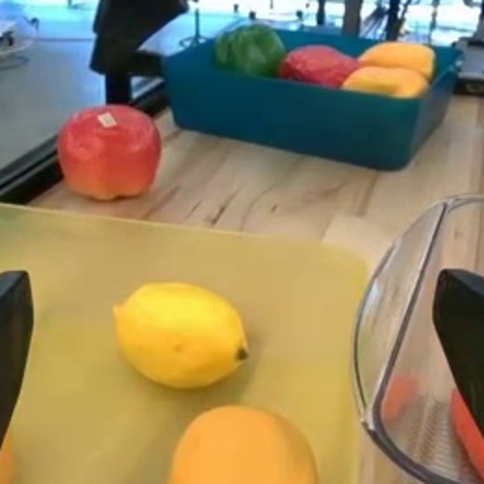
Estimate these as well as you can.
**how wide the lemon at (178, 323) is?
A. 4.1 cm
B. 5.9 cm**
B.

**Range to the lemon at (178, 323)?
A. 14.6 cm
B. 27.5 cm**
B.

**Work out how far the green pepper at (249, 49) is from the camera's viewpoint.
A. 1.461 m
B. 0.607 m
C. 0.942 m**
B.

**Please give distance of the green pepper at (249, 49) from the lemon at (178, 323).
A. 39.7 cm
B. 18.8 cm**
A.

